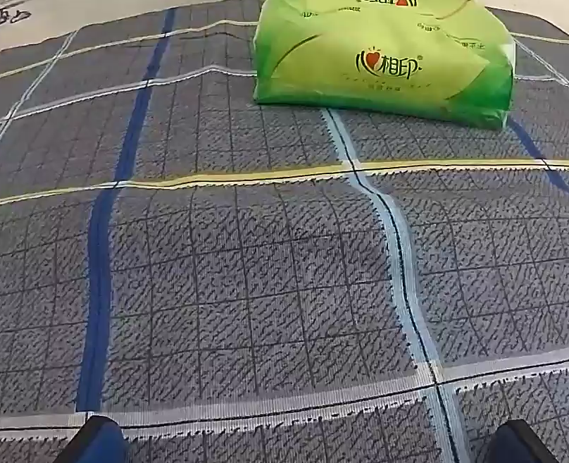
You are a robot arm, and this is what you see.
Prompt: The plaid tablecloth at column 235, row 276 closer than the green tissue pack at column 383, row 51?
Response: yes

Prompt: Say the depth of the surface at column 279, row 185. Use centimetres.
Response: Depth: 18.3 cm.

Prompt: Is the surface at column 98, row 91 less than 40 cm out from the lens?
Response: yes

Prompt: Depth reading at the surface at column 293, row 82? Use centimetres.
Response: That's 21.5 cm.

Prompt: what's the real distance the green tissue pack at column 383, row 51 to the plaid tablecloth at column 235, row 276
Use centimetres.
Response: My estimate is 13.1 cm.

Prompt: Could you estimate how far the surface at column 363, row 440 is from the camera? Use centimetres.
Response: Its depth is about 10.8 cm.

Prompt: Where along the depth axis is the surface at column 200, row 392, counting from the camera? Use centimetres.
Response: The depth is 12.0 cm.

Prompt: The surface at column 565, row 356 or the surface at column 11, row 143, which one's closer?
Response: The closer one is the surface at column 565, row 356.

